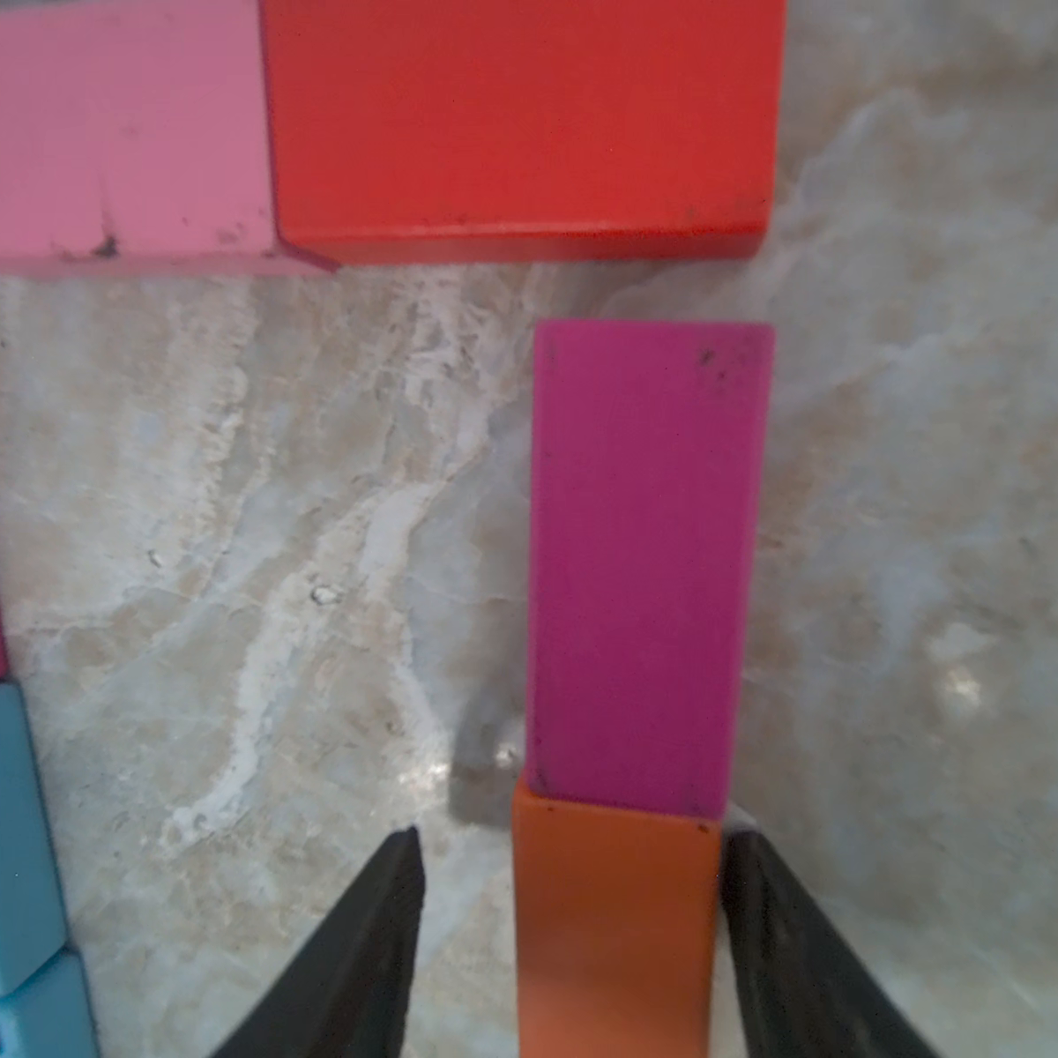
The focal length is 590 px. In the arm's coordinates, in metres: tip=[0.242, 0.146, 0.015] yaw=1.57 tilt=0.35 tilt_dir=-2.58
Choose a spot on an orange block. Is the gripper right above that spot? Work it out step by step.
Orange block: pixel (614, 924)
Going straight down, the gripper lands at: (588, 867)
Offset right in the picture ~ 0.006 m
Offset up in the picture ~ -0.003 m
Picture right, in the arm's axes = (cos(yaw), sin(yaw)) = (cos(1.57), sin(1.57)) = (0.001, 1.000)
Picture up, in the arm's axes = (-sin(yaw), cos(yaw)) = (-1.000, 0.001)
Move = offset right * picture right + offset up * picture up = 0.006 * (0.001, 1.000) + (-0.003) * (-1.000, 0.001) = (0.003, 0.006) m
Goal = tip + move = (0.242, 0.146) + (0.003, 0.006) = (0.245, 0.152) m
Length of the move = sqrt(0.003**2 + 0.006**2) = 0.007 m
Lined up (within 0.02 m)? 0.007 < 0.02, so yes
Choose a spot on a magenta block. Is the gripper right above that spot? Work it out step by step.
Magenta block: pixel (646, 567)
Going straight down, the gripper lands at: (588, 867)
Offset right in the picture ~ 0.009 m
Offset up in the picture ~ 0.049 m
Picture right, in the arm's axes = (cos(yaw), sin(yaw)) = (cos(1.57), sin(1.57)) = (0.001, 1.000)
Picture up, in the arm's axes = (-sin(yaw), cos(yaw)) = (-1.000, 0.001)
Move = offset right * picture right + offset up * picture up = 0.009 * (0.001, 1.000) + 0.049 * (-1.000, 0.001) = (-0.049, 0.009) m
Goal = tip + move = (0.242, 0.146) + (-0.049, 0.009) = (0.193, 0.155) m
Length of the move = sqrt((-0.049)**2 + 0.009**2) = 0.050 m
Lined up (within 0.02 m)? 0.050 >= 0.02, so no
